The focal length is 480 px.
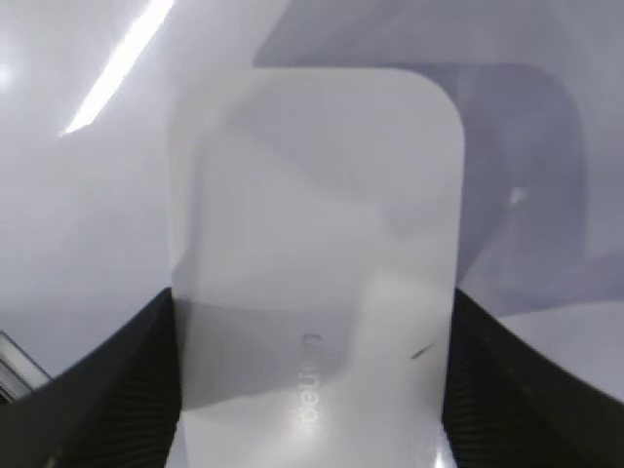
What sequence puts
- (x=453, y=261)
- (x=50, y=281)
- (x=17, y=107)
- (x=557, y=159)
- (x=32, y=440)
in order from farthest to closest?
(x=50, y=281) > (x=17, y=107) > (x=557, y=159) > (x=453, y=261) > (x=32, y=440)

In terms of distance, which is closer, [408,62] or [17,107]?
[408,62]

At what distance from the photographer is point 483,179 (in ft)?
0.419

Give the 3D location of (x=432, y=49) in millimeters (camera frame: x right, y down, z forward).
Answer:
(30, -42, 121)

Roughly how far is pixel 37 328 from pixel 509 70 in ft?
0.617

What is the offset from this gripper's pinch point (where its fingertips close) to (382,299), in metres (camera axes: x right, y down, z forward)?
(0.016, -0.008, -0.019)

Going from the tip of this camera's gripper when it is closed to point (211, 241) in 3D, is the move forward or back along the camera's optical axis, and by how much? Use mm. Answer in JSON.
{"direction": "back", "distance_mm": 19}

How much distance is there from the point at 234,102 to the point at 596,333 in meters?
0.115

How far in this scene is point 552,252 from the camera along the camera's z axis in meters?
0.129

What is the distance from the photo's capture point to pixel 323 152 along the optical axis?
0.097 metres

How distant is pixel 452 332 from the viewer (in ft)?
0.334

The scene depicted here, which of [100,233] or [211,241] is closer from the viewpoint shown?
[211,241]

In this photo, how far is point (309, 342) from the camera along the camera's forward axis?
10.7 cm

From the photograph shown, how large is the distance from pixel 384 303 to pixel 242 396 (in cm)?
4.0

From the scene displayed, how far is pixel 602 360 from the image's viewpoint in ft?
0.444

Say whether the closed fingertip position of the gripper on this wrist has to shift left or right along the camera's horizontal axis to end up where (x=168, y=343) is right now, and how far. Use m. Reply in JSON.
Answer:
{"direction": "left", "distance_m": 0.029}

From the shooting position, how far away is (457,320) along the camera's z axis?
0.100 meters

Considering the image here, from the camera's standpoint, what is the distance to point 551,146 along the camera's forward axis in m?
0.121

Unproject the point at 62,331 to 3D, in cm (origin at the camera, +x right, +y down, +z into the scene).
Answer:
(-9.7, 4.5, 18.6)

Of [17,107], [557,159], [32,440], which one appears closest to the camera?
[32,440]

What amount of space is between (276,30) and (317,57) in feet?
0.043

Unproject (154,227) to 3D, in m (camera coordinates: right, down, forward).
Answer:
(-0.053, 0.004, 0.159)

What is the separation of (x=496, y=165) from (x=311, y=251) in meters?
0.058

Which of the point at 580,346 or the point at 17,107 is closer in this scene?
the point at 580,346

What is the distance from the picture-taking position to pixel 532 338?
13.8 centimetres

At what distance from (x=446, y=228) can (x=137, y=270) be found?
11.3 centimetres

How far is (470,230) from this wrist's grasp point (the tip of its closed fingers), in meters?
0.051
